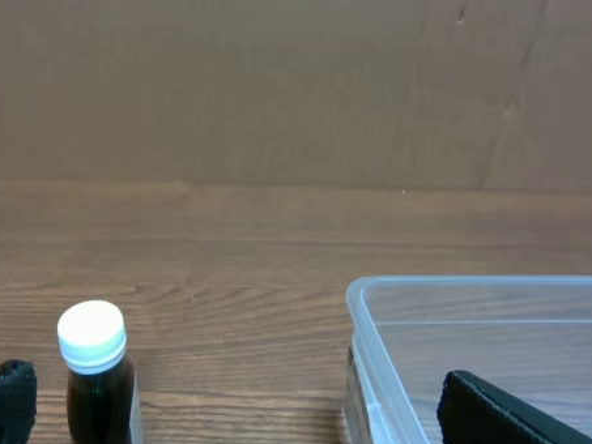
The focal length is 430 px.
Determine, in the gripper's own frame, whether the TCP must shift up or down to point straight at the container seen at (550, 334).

down

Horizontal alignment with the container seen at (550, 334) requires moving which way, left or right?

right

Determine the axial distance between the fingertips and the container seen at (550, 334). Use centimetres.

15.3 cm

